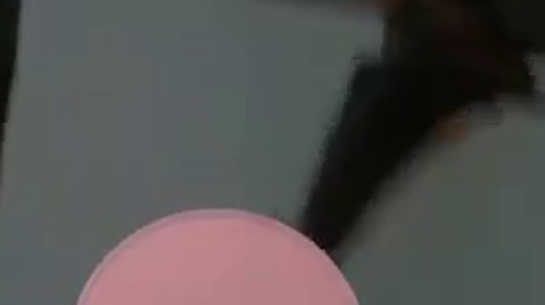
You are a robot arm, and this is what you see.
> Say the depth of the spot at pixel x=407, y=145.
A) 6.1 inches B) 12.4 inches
A)
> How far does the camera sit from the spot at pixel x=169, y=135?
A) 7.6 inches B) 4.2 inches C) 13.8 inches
C)
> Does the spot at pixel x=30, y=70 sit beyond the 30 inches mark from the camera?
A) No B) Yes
A)
